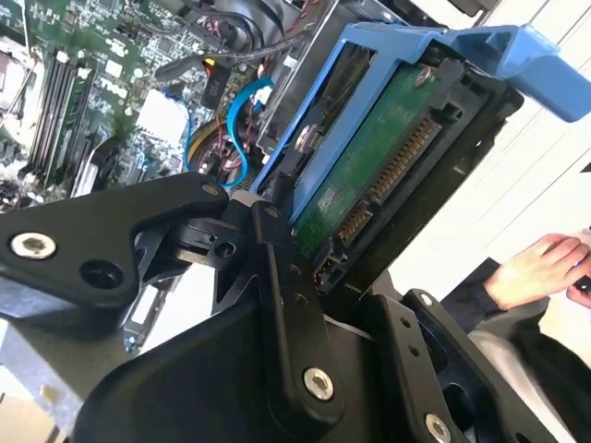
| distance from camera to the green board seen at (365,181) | 10.4 centimetres |
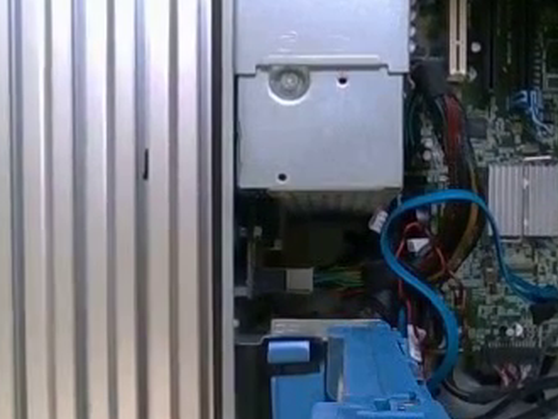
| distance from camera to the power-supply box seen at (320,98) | 25.7 centimetres |
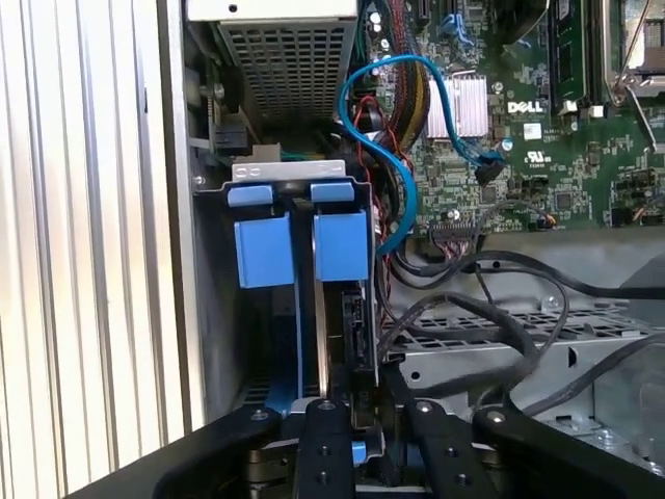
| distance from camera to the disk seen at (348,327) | 16.7 centimetres |
